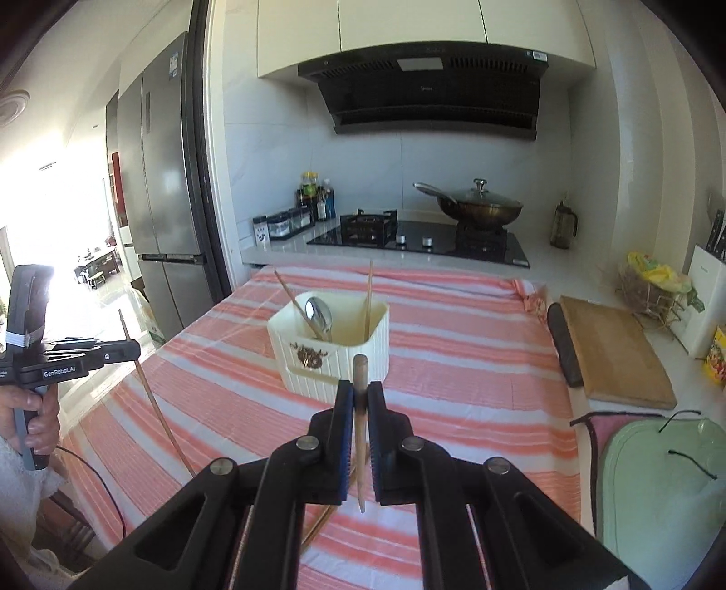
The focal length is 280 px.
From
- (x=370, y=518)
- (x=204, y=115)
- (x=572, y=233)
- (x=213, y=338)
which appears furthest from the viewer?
(x=572, y=233)

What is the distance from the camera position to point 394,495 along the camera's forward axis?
0.06 meters

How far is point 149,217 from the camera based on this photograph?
105.7 cm

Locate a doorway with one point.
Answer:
[60, 218]

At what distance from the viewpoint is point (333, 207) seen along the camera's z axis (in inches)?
51.86

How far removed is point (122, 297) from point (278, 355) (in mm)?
4203

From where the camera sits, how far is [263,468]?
6.5cm

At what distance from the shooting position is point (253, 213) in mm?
996

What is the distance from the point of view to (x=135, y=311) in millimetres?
2536

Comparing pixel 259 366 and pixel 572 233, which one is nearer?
pixel 259 366

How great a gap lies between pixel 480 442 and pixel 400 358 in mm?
213

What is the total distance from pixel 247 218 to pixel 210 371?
0.70 m

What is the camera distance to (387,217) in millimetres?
1059

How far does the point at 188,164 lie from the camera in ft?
2.60

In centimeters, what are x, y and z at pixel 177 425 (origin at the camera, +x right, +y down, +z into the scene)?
(-30.0, 18.6, 36.6)

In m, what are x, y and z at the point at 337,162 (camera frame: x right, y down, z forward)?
(-0.100, -0.752, 1.235)

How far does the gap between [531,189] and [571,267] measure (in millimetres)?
450

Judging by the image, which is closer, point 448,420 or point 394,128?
point 448,420
